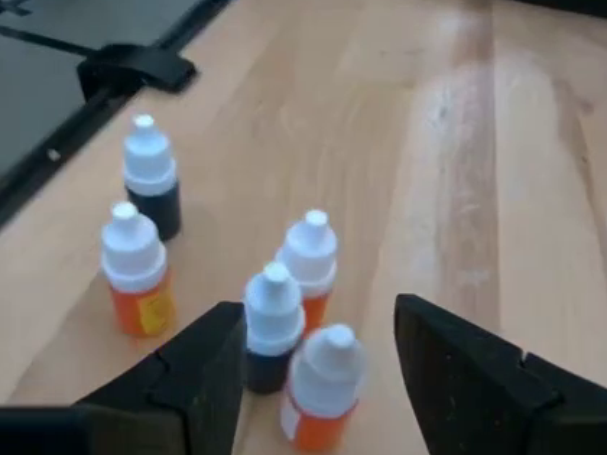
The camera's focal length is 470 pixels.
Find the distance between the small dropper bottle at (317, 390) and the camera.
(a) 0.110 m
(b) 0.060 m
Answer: a
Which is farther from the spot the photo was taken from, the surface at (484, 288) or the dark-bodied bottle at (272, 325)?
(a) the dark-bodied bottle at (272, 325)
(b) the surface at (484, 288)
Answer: b
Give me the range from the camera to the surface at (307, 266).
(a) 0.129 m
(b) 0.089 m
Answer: a
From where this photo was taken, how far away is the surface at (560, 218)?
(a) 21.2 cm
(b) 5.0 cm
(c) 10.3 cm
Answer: a
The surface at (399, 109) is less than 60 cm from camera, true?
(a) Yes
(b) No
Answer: a
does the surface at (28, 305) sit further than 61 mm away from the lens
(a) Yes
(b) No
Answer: a
